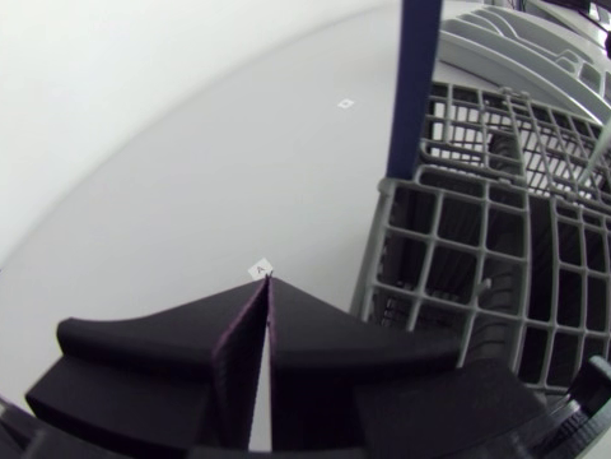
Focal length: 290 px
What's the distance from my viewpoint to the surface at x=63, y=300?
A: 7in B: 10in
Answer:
B
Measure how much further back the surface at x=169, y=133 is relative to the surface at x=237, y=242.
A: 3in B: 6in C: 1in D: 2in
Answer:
B
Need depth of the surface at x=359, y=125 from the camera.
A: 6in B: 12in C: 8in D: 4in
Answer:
B
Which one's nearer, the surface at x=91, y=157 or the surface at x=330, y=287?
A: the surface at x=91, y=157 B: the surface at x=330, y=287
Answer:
B
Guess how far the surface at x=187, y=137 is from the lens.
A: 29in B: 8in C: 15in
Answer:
C
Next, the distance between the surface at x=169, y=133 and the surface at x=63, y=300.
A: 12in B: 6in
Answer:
A
